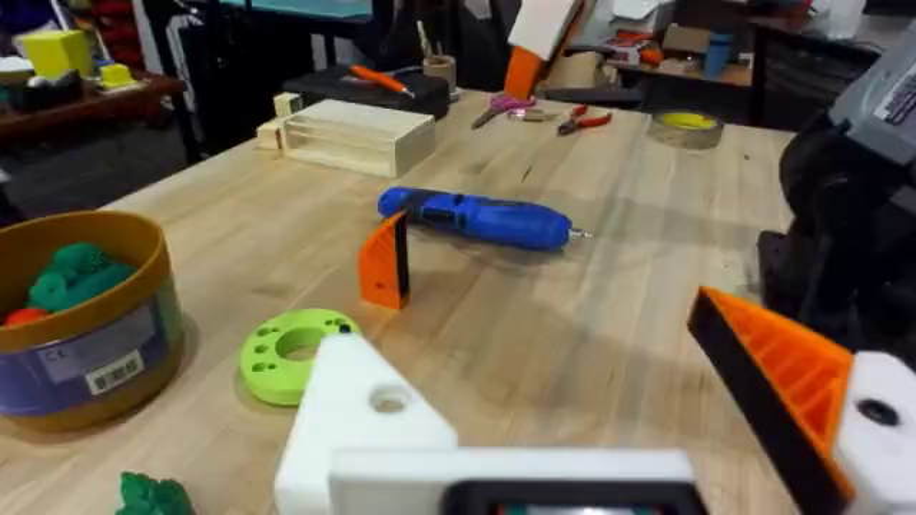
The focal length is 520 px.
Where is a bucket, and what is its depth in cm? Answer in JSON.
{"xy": [86, 356], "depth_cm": 31.0}
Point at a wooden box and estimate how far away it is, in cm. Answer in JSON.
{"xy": [351, 136], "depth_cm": 68.8}
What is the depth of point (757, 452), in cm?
33.4
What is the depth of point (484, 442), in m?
0.338
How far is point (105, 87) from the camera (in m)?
1.391
